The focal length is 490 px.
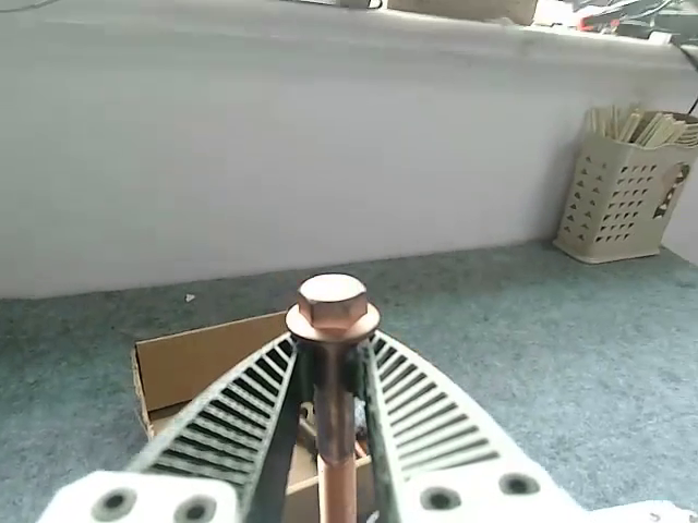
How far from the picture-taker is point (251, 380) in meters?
0.107

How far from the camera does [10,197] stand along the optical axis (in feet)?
1.390

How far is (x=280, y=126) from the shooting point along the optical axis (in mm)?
487

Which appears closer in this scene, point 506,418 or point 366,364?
point 366,364

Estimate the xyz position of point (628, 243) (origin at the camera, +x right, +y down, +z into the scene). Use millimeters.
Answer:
(377, -22, 664)

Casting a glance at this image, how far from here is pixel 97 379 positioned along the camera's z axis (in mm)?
383

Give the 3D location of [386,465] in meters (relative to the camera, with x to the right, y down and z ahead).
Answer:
(0.007, 0.035, 0.085)

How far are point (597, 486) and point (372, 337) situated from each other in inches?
11.93

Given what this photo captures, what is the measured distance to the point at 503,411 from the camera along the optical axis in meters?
0.393

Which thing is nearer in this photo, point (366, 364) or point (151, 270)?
point (366, 364)

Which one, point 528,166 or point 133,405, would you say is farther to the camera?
point 528,166

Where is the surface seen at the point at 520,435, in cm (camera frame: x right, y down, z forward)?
(13.0, 13.2, 37.2)

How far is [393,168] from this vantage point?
1.833 ft

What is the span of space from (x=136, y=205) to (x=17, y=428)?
0.215 meters

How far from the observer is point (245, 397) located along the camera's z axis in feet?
0.331

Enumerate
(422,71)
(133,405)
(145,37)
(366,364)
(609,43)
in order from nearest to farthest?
(366,364), (133,405), (145,37), (422,71), (609,43)

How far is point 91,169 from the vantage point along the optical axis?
0.439 metres

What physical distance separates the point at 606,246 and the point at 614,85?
0.676ft

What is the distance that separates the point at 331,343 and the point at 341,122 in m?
0.426

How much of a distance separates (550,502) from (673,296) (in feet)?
2.087

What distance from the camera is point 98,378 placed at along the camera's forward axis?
0.383 meters

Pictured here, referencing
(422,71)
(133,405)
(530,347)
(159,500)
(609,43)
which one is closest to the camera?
(159,500)
